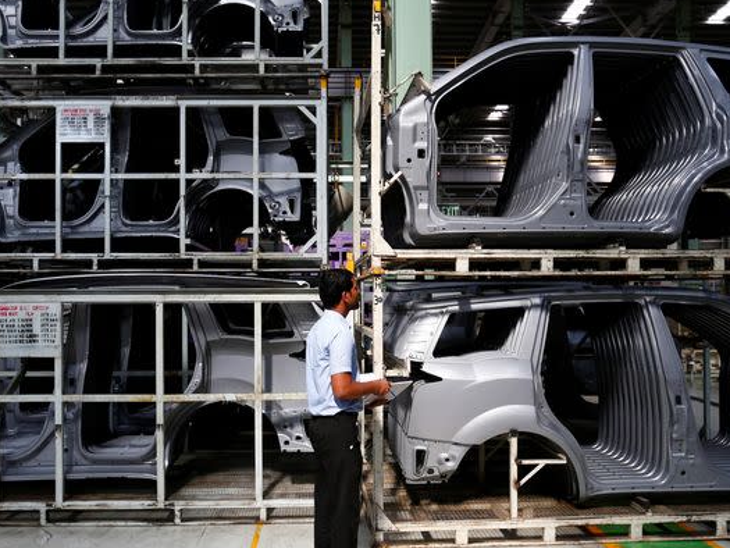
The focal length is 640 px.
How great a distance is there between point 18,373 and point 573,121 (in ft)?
13.9

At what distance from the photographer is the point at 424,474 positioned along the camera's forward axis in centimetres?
383

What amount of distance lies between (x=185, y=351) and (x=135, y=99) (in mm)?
2122

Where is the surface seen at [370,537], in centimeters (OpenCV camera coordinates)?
(3, 168, 406)

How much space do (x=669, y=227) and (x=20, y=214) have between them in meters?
5.14

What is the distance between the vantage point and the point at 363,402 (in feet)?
10.9

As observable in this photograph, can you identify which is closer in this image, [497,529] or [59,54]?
[497,529]

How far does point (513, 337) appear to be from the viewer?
13.4 ft

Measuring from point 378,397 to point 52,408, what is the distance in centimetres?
256

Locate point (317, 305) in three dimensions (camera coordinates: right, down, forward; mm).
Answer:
(-340, 224, 4543)

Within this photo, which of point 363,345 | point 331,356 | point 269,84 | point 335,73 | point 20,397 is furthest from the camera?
point 335,73

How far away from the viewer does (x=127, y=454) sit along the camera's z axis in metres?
4.42

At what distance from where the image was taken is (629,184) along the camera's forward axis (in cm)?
493

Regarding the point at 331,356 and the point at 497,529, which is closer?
the point at 331,356

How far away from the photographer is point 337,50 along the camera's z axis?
56.2 ft

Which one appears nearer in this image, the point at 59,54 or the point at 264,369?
the point at 264,369

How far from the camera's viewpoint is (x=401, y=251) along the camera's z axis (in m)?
3.89

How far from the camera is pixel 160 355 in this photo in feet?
13.7

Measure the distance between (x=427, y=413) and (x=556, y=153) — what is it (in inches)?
76.7

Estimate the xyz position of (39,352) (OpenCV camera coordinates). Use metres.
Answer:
(-2.14, 0.52, 4.14)

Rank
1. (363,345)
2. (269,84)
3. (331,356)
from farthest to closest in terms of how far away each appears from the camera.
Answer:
(269,84) > (363,345) > (331,356)

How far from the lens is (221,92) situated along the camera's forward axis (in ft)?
18.1

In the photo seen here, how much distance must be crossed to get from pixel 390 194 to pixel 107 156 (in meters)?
2.34
